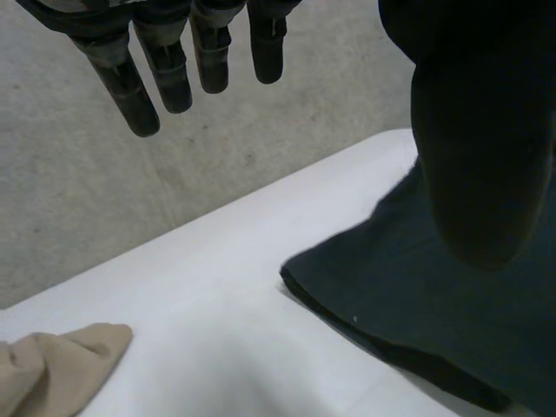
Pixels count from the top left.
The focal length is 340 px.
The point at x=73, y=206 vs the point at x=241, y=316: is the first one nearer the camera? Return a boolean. false
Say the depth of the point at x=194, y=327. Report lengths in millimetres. approximately 353 millimeters
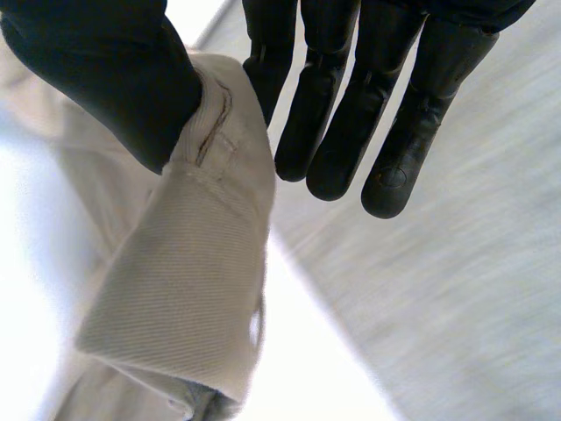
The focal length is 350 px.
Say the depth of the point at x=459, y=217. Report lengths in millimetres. approximately 526 millimeters
